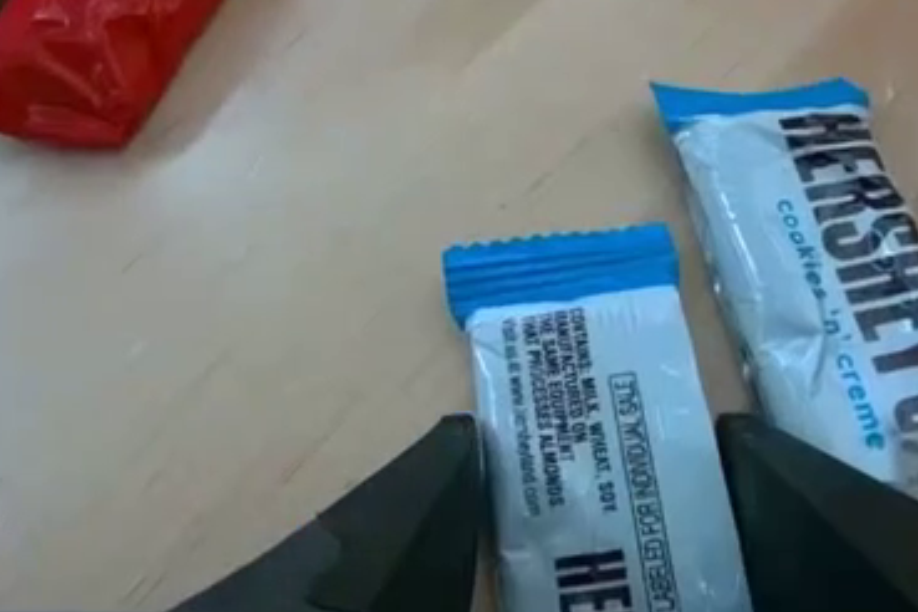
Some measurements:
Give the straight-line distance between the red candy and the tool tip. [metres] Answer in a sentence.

The fingertips are 0.111 m from the red candy.

